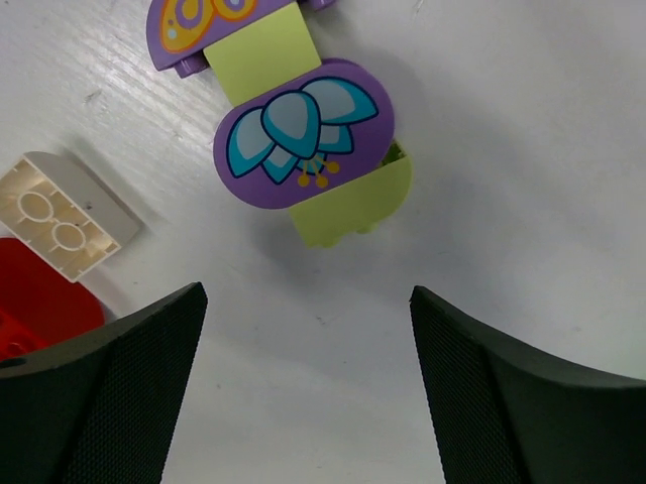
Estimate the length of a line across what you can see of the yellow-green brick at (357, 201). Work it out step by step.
True size: about 4.6 cm
Opposite edges: (302, 236), (412, 168)
Size in pixels = sqrt((412 - 302)^2 + (236 - 168)^2) = 129 px
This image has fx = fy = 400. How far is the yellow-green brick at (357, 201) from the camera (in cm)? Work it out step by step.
Distance = focal length * true size / size in pixels = 400 * 4.6 / 129 = 14.3 cm
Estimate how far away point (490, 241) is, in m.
0.18
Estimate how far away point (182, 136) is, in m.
0.16
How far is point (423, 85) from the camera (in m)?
0.15
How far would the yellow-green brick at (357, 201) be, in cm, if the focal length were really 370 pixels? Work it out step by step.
Distance = focal length * true size / size in pixels = 370 * 4.6 / 129 = 13.2 cm
